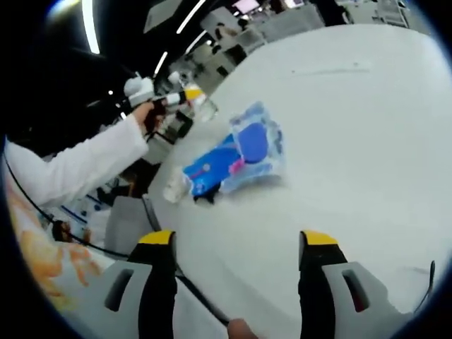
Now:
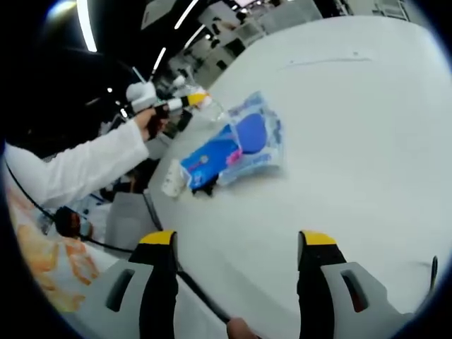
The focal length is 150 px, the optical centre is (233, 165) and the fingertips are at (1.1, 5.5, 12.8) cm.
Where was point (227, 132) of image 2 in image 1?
[229, 141]
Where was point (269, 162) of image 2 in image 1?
[270, 171]
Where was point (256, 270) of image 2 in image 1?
[257, 275]
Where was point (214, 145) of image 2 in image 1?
[216, 154]
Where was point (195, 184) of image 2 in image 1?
[197, 192]
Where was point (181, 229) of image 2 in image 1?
[181, 234]
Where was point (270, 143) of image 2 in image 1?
[271, 153]
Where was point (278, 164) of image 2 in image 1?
[279, 173]
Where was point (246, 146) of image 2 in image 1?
[248, 155]
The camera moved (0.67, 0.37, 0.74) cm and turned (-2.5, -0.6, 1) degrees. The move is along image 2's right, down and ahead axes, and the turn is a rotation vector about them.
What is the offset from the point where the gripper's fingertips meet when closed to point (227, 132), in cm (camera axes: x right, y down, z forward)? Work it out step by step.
Match in image 1: (229, 141)
Lens distortion: small
Without the rotation = (229, 141) rotated by (2.5, 0.6, -1) degrees = (230, 134)
Parallax in x = 230 - 227 = 3 px, too small to triangulate
Depth: about 26.6 cm
Right of the camera: about -1.2 cm
Down from the camera: about -6.1 cm
Offset = (right, down, depth) - fingertips = (-1.2, -6.1, 26.6) - (1.1, 5.5, 12.8) = (-2.3, -11.6, 13.8) cm
Between the fingers? no
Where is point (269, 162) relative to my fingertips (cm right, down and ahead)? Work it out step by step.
Match in image 1: (270, 171)
Lens distortion: small
Without the rotation = (270, 171) rotated by (2.5, 0.6, -1) degrees = (272, 164)
Parallax in x = 272 - 269 = 3 px, too small to triangulate
Depth: about 20.5 cm
Right of the camera = (x - centre x) * depth / focal length = (269 - 233) * 20.5 / 150 = 4.9 cm
Down from the camera = (y - centre y) * depth / focal length = (162 - 165) * 20.5 / 150 = -0.4 cm
Offset = (right, down, depth) - fingertips = (4.9, -0.4, 20.5) - (1.1, 5.5, 12.8) = (3.8, -5.9, 7.7) cm
Between the fingers? no
